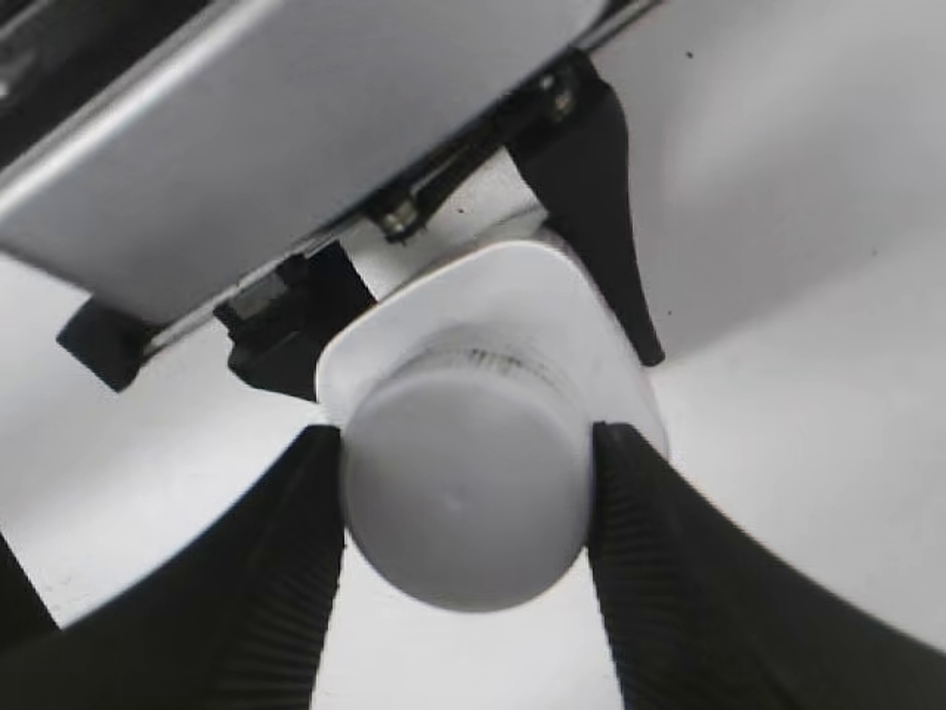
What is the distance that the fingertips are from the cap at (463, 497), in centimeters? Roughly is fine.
Looks like 2 cm.
